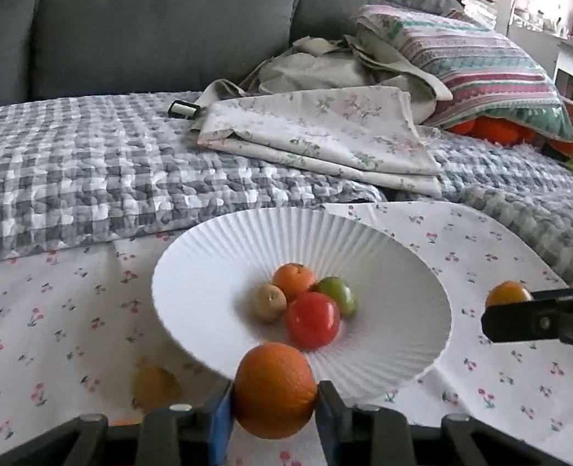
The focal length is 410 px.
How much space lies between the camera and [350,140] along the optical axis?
1.815 ft

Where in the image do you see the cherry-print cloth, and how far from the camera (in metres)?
[6, 336], 0.252 metres

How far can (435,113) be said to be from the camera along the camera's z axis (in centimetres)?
64.4

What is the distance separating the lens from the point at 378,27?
71.5 centimetres

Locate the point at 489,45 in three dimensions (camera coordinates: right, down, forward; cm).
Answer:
(38.7, -37.6, 66.6)

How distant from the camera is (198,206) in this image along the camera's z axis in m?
0.397

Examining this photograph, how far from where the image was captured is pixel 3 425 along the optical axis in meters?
0.190

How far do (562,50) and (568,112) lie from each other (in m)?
0.664

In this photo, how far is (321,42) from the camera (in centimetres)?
78.2

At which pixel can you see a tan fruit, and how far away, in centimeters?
(269, 303), 28.8 centimeters

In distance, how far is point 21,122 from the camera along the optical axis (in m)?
0.567

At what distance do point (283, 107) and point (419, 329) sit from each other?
0.434 m

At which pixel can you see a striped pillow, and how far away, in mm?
[485, 72], 623 mm

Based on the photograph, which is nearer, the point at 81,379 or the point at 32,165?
the point at 81,379

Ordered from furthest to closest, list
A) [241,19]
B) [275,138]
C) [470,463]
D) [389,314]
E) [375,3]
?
[375,3], [241,19], [275,138], [389,314], [470,463]

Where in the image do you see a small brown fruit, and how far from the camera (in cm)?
[155,383], 21.8 cm

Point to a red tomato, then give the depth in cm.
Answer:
(313, 320), 26.8 cm

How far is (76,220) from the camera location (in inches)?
13.91

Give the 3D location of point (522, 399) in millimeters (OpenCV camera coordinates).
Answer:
(177, 116, 249)

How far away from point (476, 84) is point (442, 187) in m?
0.243

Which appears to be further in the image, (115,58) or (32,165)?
(115,58)

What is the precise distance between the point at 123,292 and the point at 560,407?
1.170 ft

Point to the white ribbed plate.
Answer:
[392, 265]
